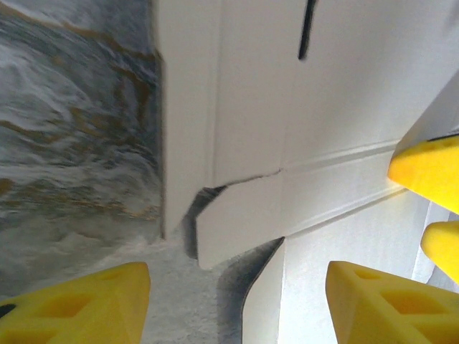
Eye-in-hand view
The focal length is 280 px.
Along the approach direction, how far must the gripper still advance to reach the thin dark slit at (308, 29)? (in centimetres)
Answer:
It's 7.5 cm.
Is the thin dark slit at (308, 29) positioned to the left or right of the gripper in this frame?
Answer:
From what I can see, right.
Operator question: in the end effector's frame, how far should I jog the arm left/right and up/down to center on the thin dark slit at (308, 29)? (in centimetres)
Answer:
Move the gripper 3.2 cm right and 7.6 cm up.
